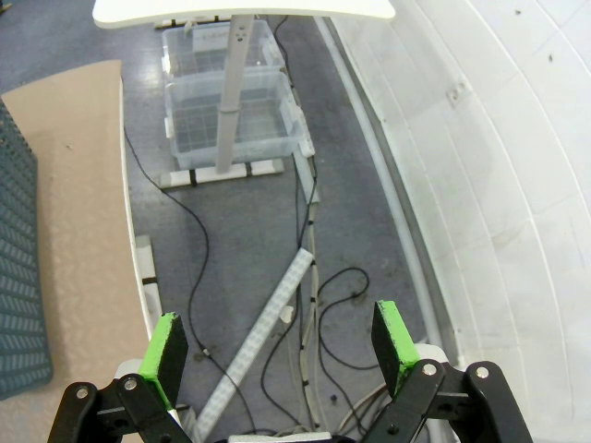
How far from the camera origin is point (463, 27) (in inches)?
35.16

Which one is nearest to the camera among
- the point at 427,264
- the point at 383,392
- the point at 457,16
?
the point at 457,16

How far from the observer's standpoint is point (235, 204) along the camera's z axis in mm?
1300

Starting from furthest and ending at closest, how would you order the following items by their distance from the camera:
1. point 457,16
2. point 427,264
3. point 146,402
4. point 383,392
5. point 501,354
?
point 427,264 → point 383,392 → point 501,354 → point 457,16 → point 146,402

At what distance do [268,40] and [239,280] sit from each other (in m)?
1.19

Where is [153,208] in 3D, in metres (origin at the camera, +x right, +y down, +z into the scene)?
(-0.548, -0.088, 1.219)

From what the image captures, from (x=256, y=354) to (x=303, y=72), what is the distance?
135.3cm

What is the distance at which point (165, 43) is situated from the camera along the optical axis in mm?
1315

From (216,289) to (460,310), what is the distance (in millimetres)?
965

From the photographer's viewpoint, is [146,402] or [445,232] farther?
[445,232]

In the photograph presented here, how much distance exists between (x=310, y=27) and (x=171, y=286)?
1628 mm

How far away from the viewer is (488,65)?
0.85 meters

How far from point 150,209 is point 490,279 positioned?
1291 mm

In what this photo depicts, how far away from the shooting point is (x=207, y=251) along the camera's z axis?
4.001ft

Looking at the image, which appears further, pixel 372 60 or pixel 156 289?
pixel 372 60

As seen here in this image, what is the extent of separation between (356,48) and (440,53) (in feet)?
2.06

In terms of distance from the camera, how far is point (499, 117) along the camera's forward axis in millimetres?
881

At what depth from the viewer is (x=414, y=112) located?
1280mm

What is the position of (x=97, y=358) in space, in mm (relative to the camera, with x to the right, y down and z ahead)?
(-202, 130, 283)

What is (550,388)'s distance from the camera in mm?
797

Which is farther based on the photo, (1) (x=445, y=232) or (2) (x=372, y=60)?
(2) (x=372, y=60)

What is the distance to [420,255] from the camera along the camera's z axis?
1.39m

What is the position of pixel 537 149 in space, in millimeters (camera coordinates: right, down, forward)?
(697, -233, 770)
